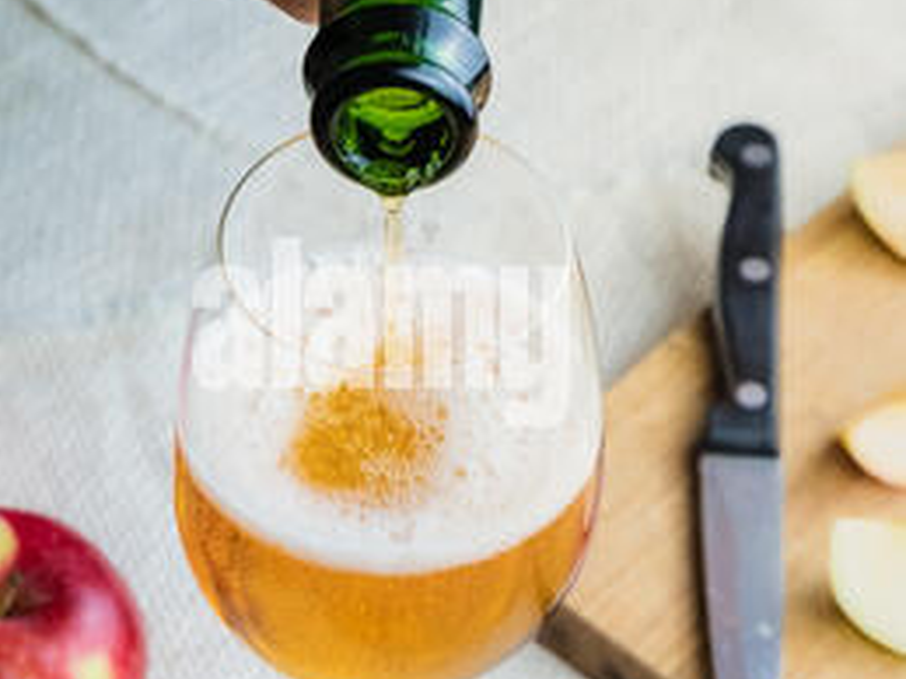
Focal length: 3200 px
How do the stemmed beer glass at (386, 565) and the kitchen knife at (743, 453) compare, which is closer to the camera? stemmed beer glass
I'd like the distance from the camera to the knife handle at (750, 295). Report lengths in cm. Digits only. 76.3
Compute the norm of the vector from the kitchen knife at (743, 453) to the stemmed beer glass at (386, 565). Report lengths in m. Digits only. 0.154
